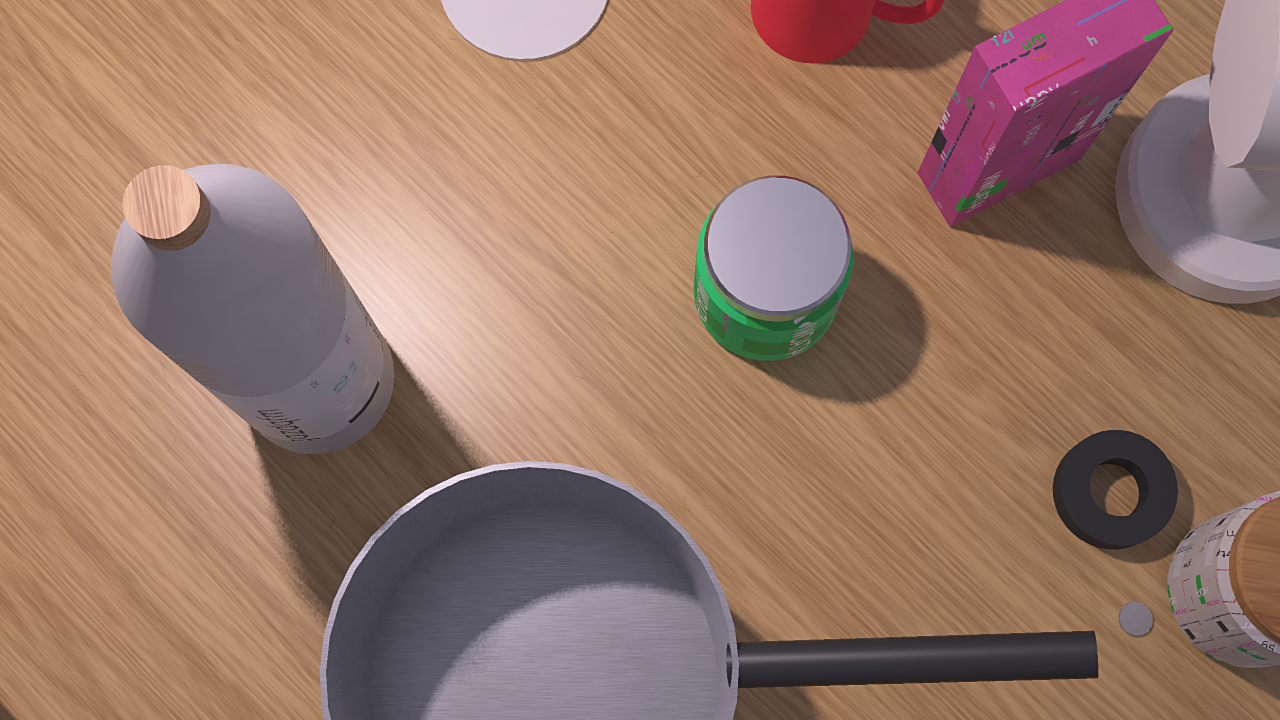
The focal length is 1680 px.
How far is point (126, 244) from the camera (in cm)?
69.9
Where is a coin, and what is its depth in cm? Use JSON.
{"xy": [1135, 618], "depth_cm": 91.8}
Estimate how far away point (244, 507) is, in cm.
93.8
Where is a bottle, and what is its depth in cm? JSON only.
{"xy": [250, 304], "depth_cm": 70.3}
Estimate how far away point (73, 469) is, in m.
0.943
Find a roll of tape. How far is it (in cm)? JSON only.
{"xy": [1145, 474], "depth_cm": 91.9}
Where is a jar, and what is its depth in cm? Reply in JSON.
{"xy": [772, 267], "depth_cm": 86.9}
